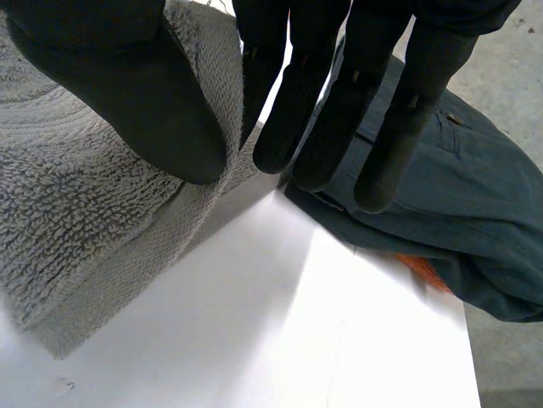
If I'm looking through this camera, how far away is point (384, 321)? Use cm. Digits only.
24.2

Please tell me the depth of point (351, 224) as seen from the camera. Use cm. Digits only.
25.8

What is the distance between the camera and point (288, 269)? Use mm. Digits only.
224

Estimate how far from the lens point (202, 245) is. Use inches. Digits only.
7.9

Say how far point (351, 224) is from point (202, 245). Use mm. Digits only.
119

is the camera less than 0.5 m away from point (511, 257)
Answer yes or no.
yes

